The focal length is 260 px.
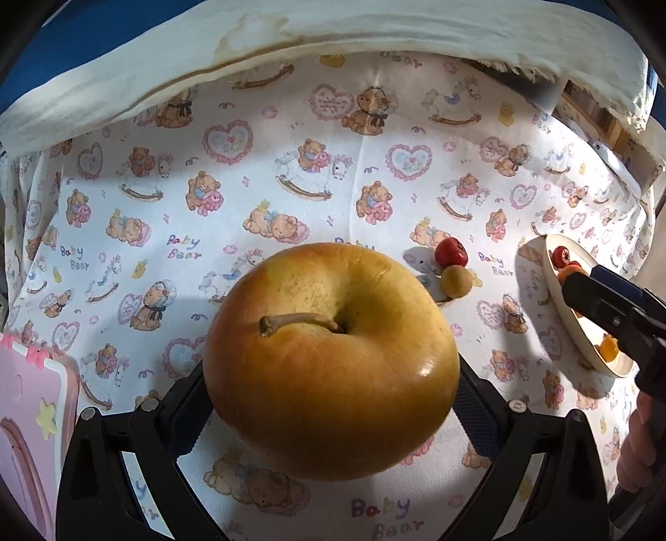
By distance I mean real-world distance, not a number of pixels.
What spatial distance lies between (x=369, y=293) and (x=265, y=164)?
0.13m

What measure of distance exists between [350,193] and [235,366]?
0.15 metres

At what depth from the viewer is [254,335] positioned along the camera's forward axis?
0.07 meters

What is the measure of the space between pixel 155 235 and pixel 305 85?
0.16 meters

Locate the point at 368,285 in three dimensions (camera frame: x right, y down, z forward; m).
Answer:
(0.011, 0.002, 0.078)

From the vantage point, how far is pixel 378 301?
7.6 centimetres

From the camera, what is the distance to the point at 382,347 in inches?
2.66

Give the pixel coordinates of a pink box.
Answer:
[33,416]

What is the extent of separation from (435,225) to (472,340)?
10.3 cm

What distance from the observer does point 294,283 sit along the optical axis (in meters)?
0.08

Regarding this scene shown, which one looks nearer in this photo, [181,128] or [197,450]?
[197,450]

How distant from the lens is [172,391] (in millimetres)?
71

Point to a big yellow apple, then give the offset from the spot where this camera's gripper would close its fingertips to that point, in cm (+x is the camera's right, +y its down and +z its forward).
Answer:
(333, 357), offset (0.1, -1.4, -6.7)

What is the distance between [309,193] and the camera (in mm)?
181

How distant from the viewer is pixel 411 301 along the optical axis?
0.08 m

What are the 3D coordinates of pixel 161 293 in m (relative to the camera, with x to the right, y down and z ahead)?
(-0.110, 0.010, 0.140)

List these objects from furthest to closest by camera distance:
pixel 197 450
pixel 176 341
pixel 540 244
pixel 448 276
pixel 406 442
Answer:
pixel 540 244 > pixel 448 276 > pixel 176 341 > pixel 197 450 > pixel 406 442

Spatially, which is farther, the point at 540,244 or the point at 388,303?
the point at 540,244

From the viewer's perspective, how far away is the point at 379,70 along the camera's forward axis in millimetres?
116
